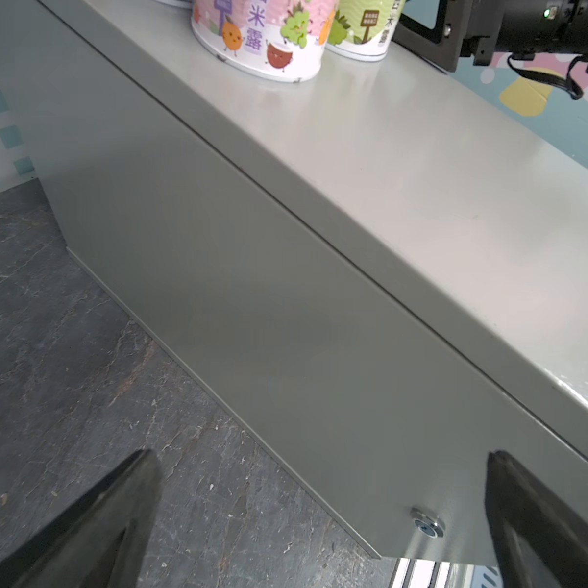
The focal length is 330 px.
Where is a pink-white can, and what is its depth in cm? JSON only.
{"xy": [265, 36], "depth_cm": 16.0}
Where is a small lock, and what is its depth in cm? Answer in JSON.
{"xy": [427, 525], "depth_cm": 24.2}
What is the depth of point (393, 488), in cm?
25.0
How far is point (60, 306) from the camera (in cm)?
41.6
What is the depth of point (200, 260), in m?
0.237
